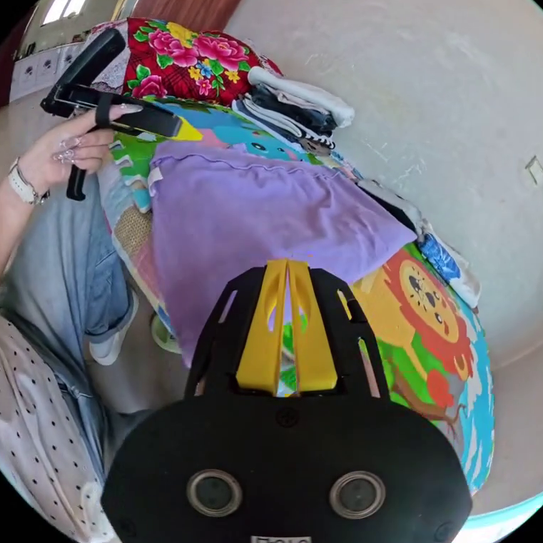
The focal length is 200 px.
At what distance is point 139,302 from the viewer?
637 mm

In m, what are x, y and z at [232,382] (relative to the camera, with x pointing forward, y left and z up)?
(0.063, 0.014, -0.038)

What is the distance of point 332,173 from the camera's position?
55.4 cm

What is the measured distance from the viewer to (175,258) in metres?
0.21

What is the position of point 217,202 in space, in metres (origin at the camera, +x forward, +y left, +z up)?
(0.262, 0.076, 0.094)

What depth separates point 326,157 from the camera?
2.617ft

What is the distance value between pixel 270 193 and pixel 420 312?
1.252ft

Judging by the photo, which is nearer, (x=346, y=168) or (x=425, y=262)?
(x=425, y=262)

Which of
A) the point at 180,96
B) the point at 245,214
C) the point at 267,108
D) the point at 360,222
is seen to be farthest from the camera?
the point at 267,108

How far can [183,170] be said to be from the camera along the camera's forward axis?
10.41 inches

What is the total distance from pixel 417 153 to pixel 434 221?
1.105 ft

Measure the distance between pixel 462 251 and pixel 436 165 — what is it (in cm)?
44.5

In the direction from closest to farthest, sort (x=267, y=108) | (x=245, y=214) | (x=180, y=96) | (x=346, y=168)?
(x=245, y=214), (x=180, y=96), (x=267, y=108), (x=346, y=168)

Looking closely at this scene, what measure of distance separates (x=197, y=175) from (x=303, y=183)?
231 mm

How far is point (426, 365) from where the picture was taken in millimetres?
252

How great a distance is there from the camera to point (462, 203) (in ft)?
2.04

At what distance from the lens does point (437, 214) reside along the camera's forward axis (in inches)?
28.56

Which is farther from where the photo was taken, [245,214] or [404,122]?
[404,122]

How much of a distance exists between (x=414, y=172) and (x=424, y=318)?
2.467ft

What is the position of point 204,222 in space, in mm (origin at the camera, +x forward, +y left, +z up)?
(242, 85, 61)

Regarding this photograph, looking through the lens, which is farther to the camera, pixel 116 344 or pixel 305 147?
pixel 305 147

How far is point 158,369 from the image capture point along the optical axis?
0.57 m

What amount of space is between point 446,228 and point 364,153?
54.9cm
